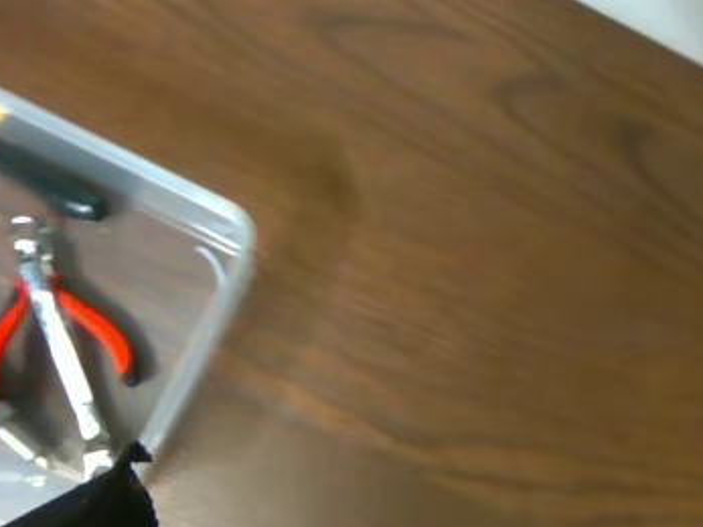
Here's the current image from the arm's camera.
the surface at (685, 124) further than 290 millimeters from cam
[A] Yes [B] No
A
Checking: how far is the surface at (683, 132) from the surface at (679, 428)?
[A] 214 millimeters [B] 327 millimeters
A
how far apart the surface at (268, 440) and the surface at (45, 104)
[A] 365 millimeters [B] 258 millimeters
B
